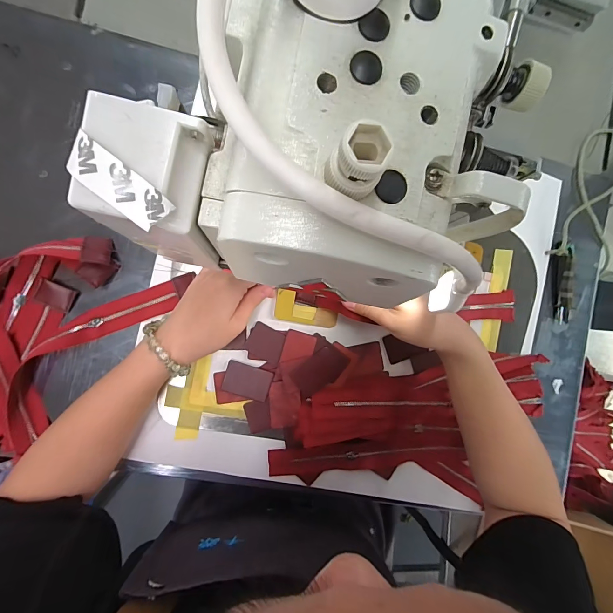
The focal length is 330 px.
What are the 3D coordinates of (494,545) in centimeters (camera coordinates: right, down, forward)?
(41.6, 52.9, 73.5)

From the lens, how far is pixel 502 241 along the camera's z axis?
1.362 ft

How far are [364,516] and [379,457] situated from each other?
0.553 feet

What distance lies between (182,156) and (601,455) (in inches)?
36.30

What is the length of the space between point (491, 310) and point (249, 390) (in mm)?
307

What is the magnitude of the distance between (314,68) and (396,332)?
0.25 metres

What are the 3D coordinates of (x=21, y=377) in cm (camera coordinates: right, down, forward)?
(-28.3, 7.0, 32.9)

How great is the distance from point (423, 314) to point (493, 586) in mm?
793

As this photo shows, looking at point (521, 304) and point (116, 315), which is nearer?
point (116, 315)

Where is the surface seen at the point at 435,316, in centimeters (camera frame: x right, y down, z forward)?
(12.0, 0.9, 30.8)

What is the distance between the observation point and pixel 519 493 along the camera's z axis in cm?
31.7

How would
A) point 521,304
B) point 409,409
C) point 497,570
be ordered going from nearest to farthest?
point 409,409
point 521,304
point 497,570

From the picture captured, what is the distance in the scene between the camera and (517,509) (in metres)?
0.32

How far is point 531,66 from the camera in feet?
0.49

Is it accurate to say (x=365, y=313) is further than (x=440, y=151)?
Yes

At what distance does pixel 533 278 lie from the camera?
42.2 centimetres

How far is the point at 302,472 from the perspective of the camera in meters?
0.38

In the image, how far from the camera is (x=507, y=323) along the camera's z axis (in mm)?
411

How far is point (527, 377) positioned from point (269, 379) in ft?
1.01

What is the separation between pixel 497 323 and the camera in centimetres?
41.3

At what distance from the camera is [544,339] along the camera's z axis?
16.81 inches

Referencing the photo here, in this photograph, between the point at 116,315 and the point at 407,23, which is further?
the point at 116,315

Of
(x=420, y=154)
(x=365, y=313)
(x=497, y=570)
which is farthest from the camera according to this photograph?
(x=497, y=570)
